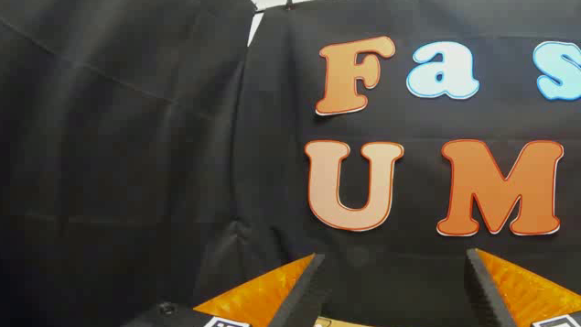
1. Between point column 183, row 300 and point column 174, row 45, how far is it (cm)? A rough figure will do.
82 cm
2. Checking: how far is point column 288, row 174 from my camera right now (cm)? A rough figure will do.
99 cm
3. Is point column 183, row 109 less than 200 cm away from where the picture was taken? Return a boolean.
true
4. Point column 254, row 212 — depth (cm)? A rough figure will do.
102 cm
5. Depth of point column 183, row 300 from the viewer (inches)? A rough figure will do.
28 in
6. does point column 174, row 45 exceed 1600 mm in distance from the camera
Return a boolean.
false
